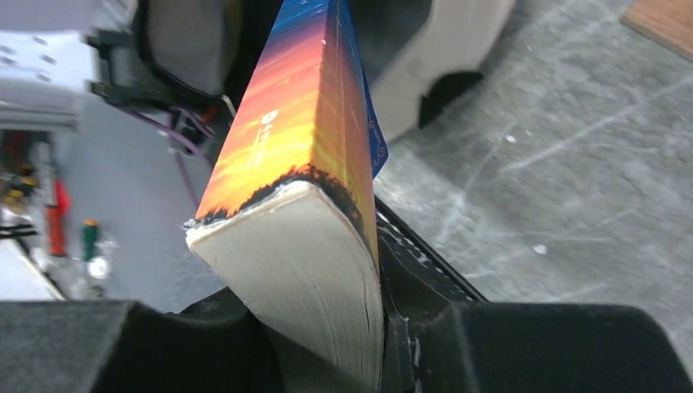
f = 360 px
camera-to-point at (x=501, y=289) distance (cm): 34.9
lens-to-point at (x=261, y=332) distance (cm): 6.6
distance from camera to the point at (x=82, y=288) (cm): 70.3
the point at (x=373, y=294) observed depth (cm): 7.1
